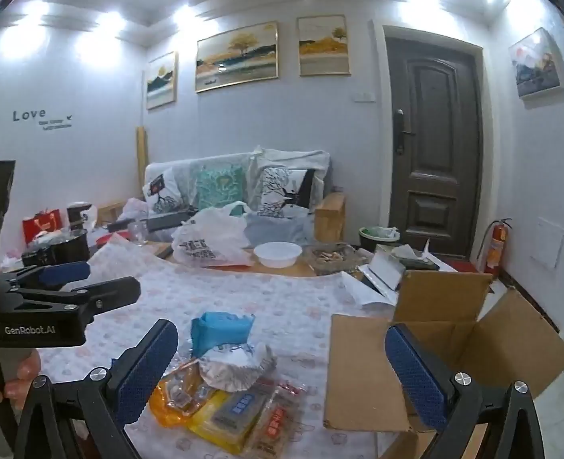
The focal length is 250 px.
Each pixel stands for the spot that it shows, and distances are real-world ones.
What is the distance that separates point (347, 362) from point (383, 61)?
6.738 ft

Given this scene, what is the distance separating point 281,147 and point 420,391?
194.3cm

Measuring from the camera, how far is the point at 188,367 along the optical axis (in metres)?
0.305

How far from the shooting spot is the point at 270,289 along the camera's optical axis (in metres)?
0.571

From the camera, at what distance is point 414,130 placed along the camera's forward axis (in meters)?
1.745

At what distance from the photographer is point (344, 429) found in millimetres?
126

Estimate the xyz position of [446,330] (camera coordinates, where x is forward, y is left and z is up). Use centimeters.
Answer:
(24.6, -21.3, -12.3)

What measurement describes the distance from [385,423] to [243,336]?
9.14 inches

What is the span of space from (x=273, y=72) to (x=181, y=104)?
92.5cm

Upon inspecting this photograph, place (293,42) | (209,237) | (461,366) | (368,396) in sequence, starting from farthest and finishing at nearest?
1. (293,42)
2. (209,237)
3. (461,366)
4. (368,396)

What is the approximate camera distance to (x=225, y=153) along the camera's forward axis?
2.005 meters

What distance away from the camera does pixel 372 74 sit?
1538 millimetres

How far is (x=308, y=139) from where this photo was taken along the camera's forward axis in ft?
5.927

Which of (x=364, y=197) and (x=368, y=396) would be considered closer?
(x=368, y=396)

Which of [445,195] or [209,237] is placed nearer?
[209,237]

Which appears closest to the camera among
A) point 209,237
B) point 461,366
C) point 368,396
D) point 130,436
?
point 368,396

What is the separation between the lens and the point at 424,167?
5.922ft

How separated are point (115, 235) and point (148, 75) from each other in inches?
91.99

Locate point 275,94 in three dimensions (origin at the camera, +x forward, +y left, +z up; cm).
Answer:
(177.8, 4.8, 109.4)

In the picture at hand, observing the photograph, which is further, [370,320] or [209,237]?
[209,237]

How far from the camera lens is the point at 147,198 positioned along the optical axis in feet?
6.739

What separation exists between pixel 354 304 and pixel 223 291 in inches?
11.90

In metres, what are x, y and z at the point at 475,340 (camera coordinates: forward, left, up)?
(0.226, -0.259, -0.138)
